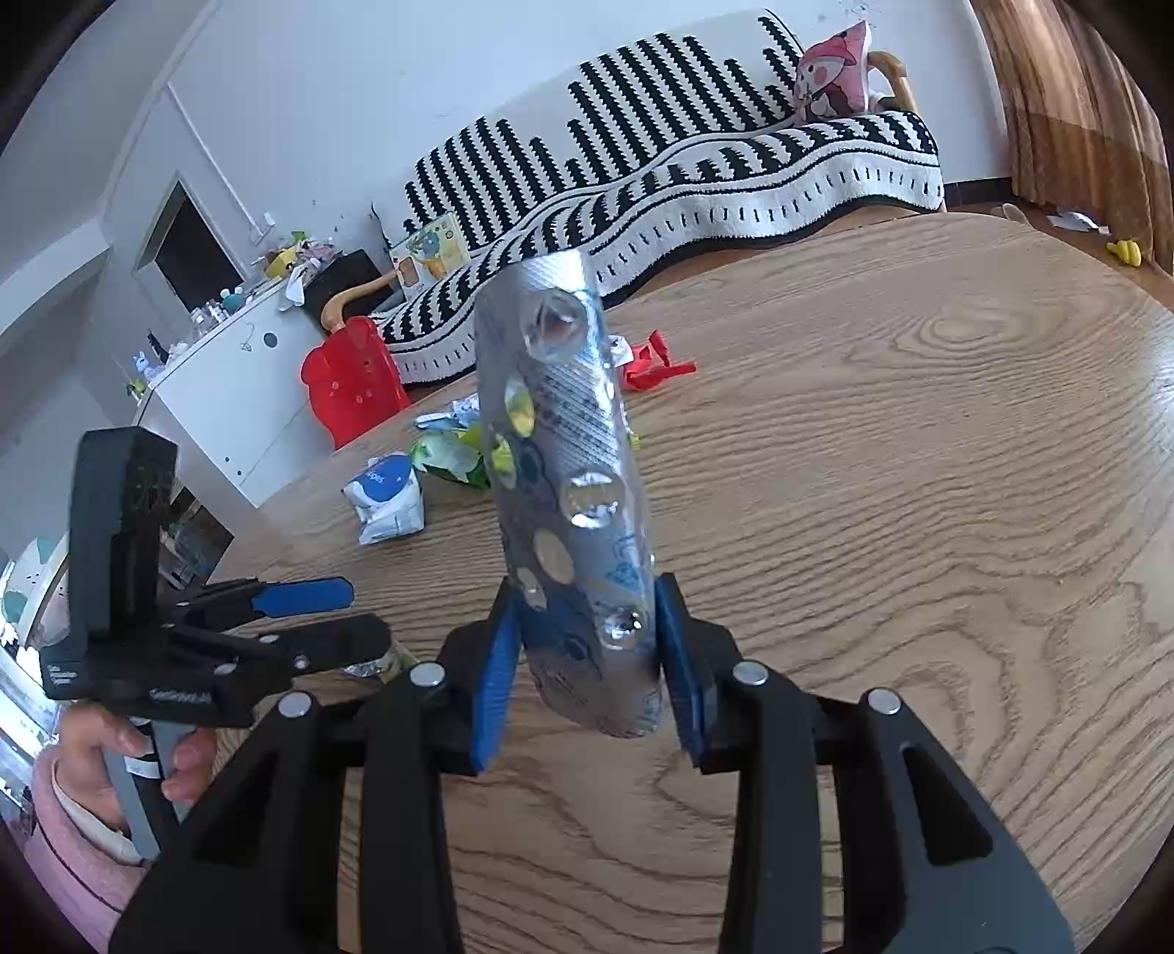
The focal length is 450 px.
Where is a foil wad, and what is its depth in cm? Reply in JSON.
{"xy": [569, 492], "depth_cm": 9.0}
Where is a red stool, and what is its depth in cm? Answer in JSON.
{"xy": [352, 379], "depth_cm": 103.6}
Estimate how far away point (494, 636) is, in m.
0.089
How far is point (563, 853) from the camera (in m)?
0.106
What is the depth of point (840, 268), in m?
0.268
